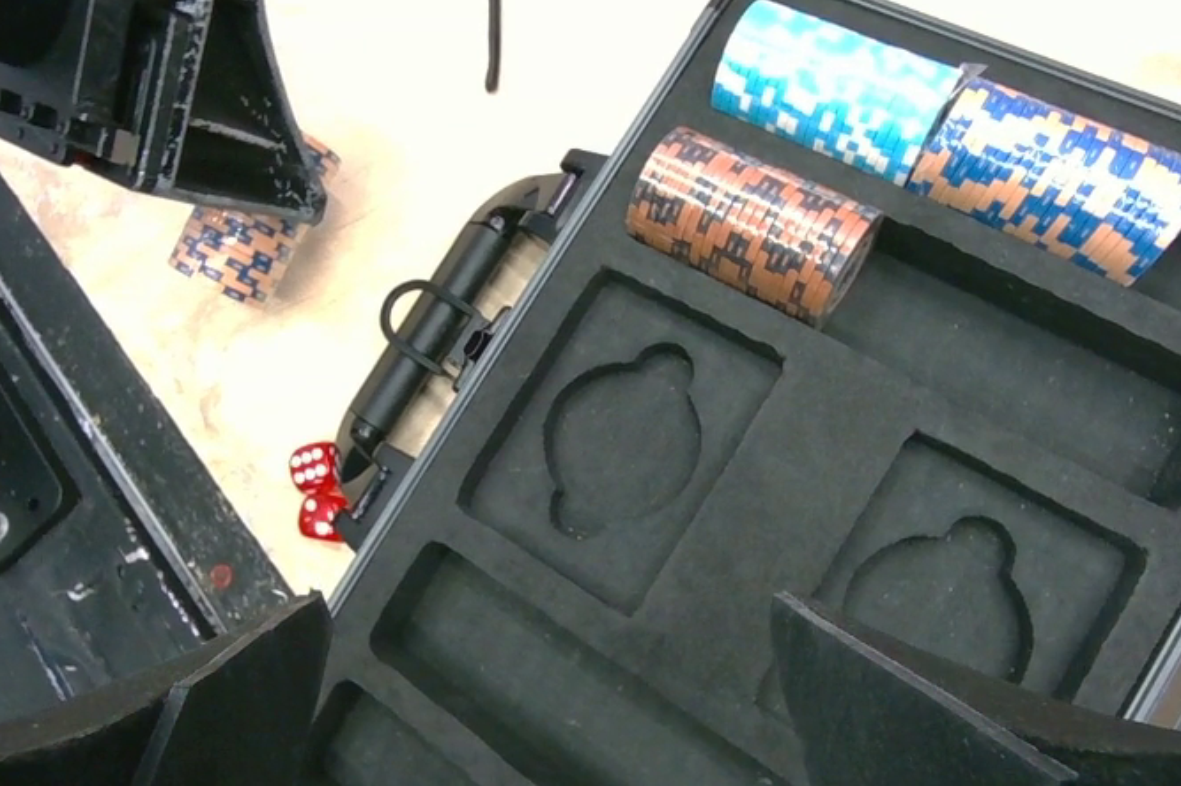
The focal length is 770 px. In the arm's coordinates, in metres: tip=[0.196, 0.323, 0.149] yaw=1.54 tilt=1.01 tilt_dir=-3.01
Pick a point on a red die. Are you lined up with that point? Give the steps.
Red die: pixel (314, 459)
Spot straight below the gripper: (621, 609)
Gap right in the picture ≈ -0.125 m
Gap up in the picture ≈ 0.058 m
Picture right, in the arm's axes = (cos(yaw), sin(yaw)) = (cos(1.54), sin(1.54)) = (0.031, 1.000)
Picture up, in the arm's axes = (-sin(yaw), cos(yaw)) = (-1.000, 0.031)
Move = gap right × picture right + gap up × picture up = -0.125 × (0.031, 1.000) + 0.058 × (-1.000, 0.031) = (-0.062, -0.123) m
Goal = tip + move = (0.196, 0.323) + (-0.062, -0.123) = (0.134, 0.200) m
Length of the move = √((-0.062)² + (-0.123)²) = 0.138 m
Lined up (within 0.02 m)? 0.138 ≥ 0.02, so no
